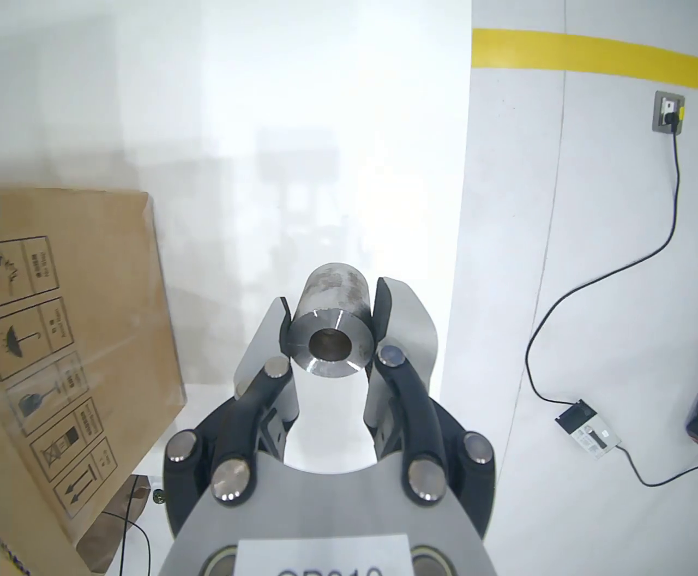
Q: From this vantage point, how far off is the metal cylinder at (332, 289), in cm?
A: 11.7 centimeters
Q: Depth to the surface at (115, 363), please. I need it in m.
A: 0.211 meters
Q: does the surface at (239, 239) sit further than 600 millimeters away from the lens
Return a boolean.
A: false
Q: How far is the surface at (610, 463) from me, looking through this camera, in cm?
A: 102.7 centimeters
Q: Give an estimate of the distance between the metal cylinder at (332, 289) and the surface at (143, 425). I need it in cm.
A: 25.9 centimeters
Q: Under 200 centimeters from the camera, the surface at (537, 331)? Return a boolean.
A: true
